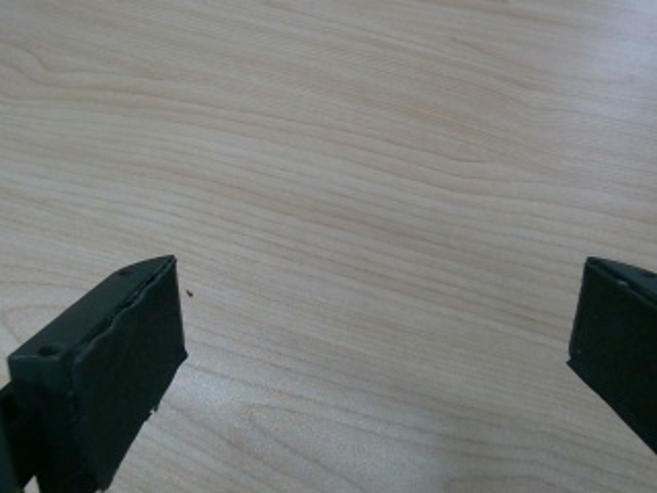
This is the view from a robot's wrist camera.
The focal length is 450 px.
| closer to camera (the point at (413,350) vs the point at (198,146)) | the point at (413,350) |
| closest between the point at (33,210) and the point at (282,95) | the point at (33,210) |
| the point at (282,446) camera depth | 12 centimeters |
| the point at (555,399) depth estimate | 13 centimeters |
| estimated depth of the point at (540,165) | 19 centimeters |
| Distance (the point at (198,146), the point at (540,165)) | 15 centimeters |
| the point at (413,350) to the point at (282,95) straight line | 14 centimeters |
